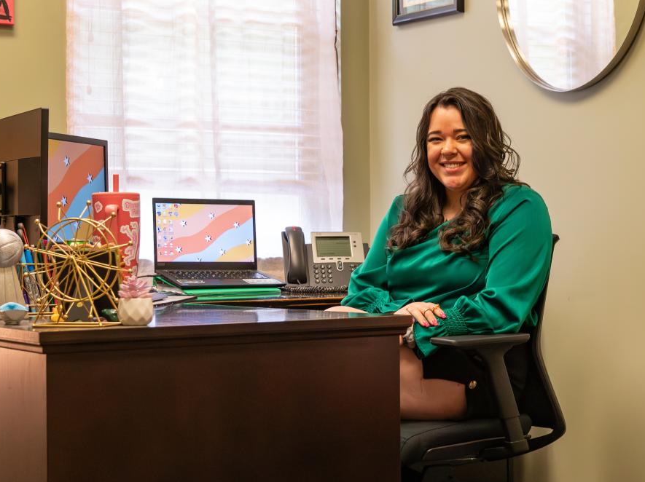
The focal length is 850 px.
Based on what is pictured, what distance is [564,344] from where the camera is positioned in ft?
8.64

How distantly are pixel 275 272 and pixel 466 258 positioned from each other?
1.28m

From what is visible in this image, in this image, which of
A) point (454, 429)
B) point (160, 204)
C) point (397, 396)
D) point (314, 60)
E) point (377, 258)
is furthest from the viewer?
point (314, 60)

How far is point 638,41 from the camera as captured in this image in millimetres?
2407

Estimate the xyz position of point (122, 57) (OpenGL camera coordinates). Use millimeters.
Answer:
(-725, 665, -3068)

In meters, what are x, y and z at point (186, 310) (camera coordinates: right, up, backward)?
(-0.28, -0.14, -1.75)

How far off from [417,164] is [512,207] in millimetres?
377

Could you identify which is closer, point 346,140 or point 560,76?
point 560,76

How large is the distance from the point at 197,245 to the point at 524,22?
4.28 feet

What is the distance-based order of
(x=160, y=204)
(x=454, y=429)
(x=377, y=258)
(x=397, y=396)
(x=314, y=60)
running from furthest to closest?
(x=314, y=60) → (x=160, y=204) → (x=377, y=258) → (x=454, y=429) → (x=397, y=396)

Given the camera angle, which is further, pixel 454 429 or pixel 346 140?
pixel 346 140

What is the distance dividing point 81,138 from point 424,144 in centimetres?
100

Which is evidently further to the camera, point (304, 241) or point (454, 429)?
point (304, 241)

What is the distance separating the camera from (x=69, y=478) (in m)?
1.22

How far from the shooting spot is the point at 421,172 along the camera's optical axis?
2.36m

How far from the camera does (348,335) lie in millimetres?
1490

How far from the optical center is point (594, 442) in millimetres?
2542

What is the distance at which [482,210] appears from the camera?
2.12 m

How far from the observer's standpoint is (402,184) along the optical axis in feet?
10.8

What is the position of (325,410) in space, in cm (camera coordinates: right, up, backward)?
(1, -29, -146)

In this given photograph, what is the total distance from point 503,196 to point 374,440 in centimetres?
86

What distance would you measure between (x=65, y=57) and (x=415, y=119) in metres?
1.29

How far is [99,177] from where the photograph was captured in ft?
8.40
